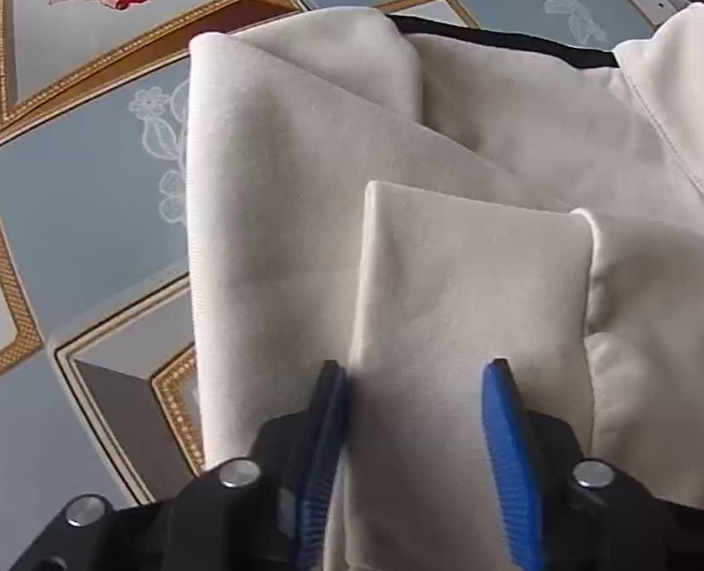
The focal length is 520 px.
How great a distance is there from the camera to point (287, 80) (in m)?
0.14

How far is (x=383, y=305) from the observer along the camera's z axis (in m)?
0.13

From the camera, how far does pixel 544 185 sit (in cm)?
17.8

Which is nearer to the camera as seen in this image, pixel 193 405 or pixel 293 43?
pixel 193 405

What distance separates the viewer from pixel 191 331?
5.17 inches

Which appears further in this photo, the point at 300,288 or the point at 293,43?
the point at 293,43

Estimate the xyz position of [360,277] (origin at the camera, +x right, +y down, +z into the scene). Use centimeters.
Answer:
(0.2, -0.2, 13.1)

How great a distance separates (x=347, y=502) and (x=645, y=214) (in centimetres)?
16.6

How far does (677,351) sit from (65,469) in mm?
179

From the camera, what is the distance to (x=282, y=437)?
0.09m

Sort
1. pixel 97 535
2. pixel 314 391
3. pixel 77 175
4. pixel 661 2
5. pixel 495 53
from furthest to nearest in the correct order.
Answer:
pixel 661 2 > pixel 495 53 > pixel 77 175 > pixel 314 391 > pixel 97 535

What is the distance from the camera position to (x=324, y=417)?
10.0 centimetres

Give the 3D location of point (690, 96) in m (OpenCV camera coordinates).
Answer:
(0.156, -0.087, 0.190)

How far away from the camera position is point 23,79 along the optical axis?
143 mm

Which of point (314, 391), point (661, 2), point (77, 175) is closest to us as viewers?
point (314, 391)

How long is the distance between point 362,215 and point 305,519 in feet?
0.27

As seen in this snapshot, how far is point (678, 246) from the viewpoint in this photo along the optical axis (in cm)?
15.0

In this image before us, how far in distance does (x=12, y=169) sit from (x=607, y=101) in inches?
9.21

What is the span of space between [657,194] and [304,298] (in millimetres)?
166

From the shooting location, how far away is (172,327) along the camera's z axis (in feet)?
0.43

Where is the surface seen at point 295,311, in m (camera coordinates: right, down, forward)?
(-0.014, 0.006, 0.125)

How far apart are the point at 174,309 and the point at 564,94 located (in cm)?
17.4
